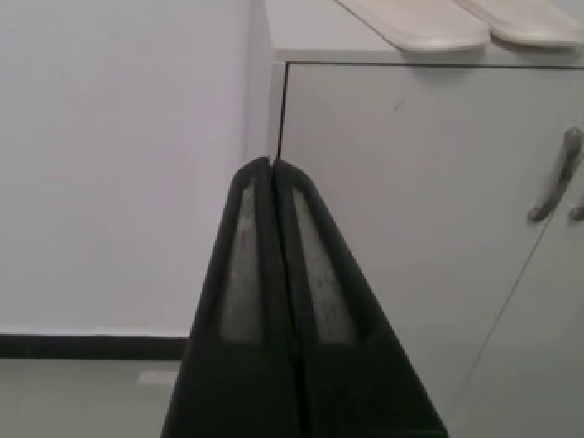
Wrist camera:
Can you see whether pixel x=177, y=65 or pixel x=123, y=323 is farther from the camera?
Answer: Pixel x=123, y=323.
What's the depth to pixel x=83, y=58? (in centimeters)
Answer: 44.4 centimetres.
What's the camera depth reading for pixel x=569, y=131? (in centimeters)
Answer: 31.6 centimetres.
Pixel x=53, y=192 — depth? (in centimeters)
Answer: 52.3 centimetres.
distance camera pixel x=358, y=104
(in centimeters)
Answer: 28.3 centimetres.
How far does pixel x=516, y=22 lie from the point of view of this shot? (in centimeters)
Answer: 27.4 centimetres.
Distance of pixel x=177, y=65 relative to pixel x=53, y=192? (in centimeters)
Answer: 19.0 centimetres.
